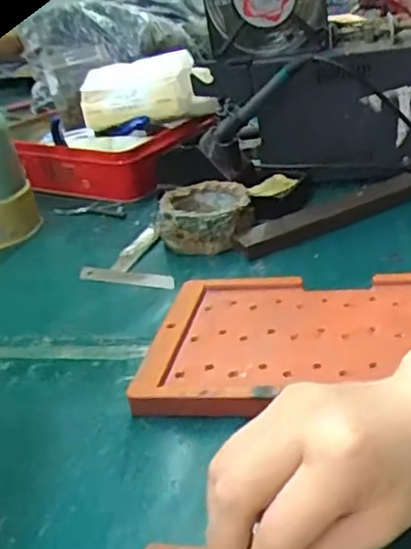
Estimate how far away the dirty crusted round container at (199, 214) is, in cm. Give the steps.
Edge pixels: (155, 219), (254, 219)
Actual size ≈ 9.2 cm
Apparent size = 254 - 155 = 99 px
Focal length ≈ 610 px
Depth = focal length × actual size / apparent size = 610 × 9.2 / 99 = 56.7 cm
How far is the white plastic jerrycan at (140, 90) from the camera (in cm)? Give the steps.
Edge pixels: (80, 100), (213, 78)
Actual size ≈ 15.4 cm
Apparent size = √((213 - 80)² + (100 - 78)²) = 135 px
Depth = focal length × actual size / apparent size = 610 × 15.4 / 135 = 69.6 cm
